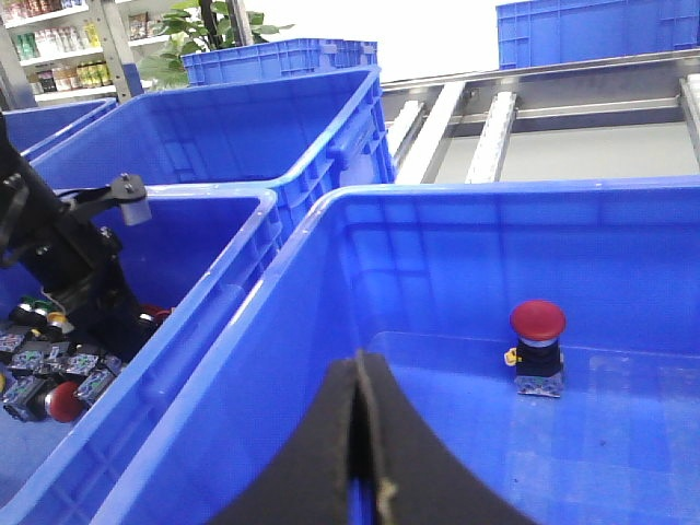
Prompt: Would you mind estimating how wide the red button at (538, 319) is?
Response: 3.7 cm.

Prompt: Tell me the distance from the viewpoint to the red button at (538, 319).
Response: 38.3 cm.

